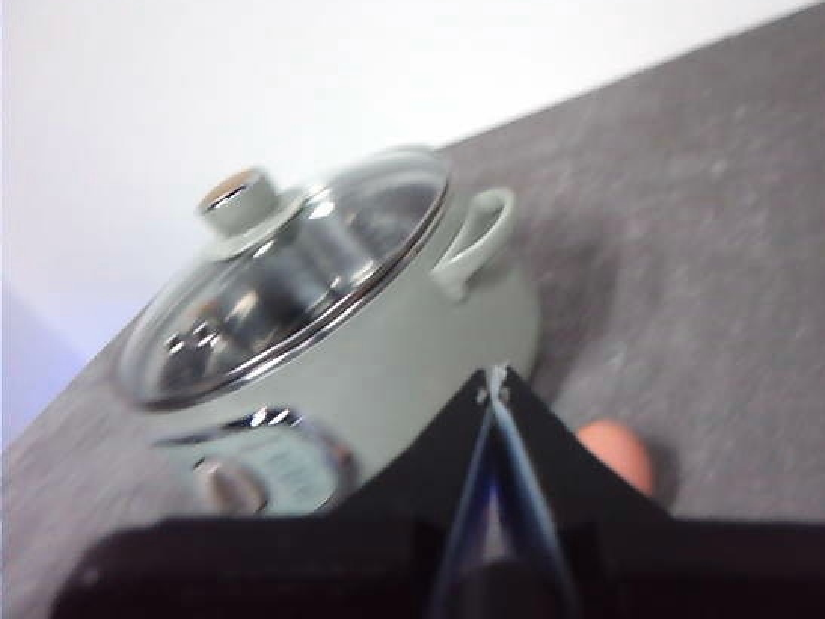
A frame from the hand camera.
**Question:** Am I to the right of the pot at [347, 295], meaning I should slide left?
**Answer:** yes

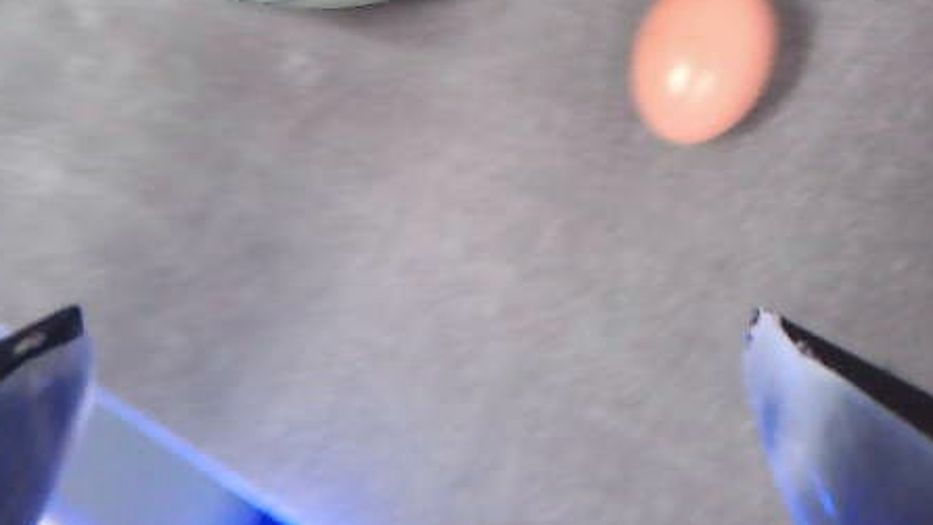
**Question:** Am I to the right of the egg, meaning I should slide left?
**Answer:** no

